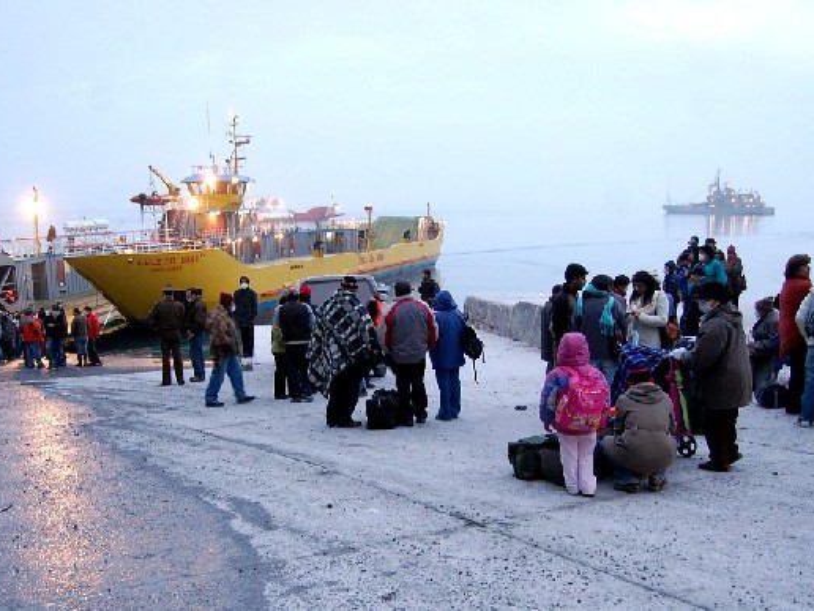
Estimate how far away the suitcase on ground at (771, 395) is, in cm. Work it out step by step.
Edges: (756, 395), (787, 395)
True size ~ 30.8 cm
Apparent size = 787 - 756 = 31 px
Focal length ~ 910 px
Distance from the camera = focal length * true size / apparent size = 910 * 30.8 / 31 = 904.1 cm
